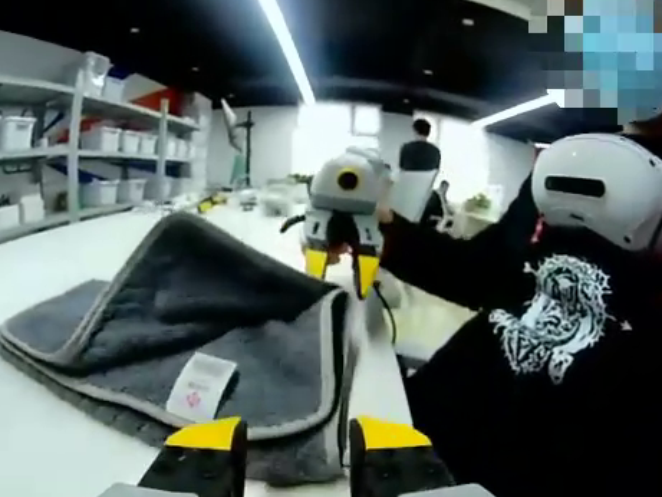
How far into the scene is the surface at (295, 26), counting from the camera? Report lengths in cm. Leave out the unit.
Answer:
296
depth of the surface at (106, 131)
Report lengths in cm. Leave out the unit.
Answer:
222
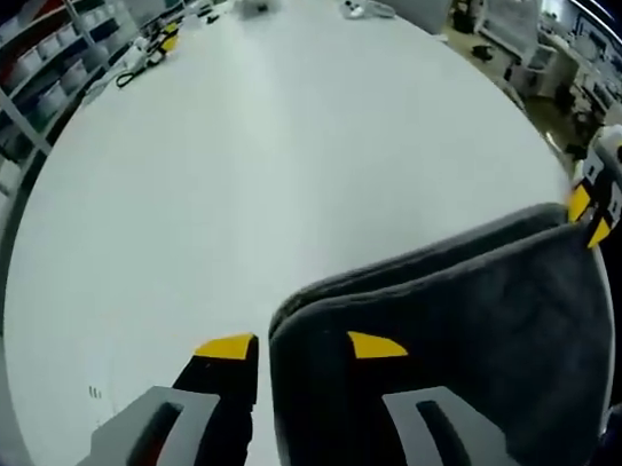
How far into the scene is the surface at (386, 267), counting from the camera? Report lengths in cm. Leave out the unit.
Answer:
16
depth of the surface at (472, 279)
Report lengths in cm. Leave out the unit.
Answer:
14
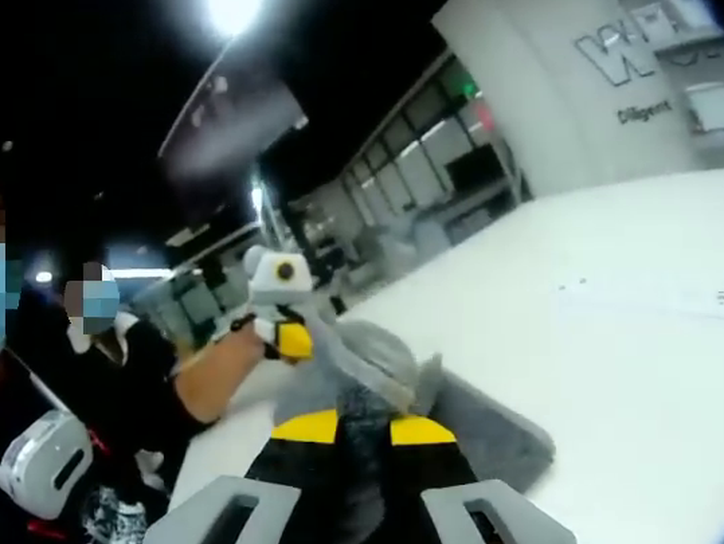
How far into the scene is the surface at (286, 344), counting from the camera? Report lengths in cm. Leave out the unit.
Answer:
34
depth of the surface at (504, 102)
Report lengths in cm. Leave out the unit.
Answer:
200
